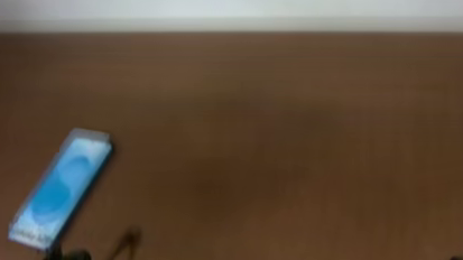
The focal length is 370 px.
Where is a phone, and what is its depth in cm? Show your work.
Location: (46, 211)
Endpoints: (26, 244), (96, 131)
Size in the image = √((96 - 26)² + (244 - 131)²) = 133 px
Real size ≈ 17.5 cm
Distance = focal length × real size / size in the image = 370 × 17.5 / 133 = 48.7 cm
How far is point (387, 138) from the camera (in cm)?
44.1
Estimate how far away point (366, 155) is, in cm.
43.3
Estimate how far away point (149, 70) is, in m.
0.608
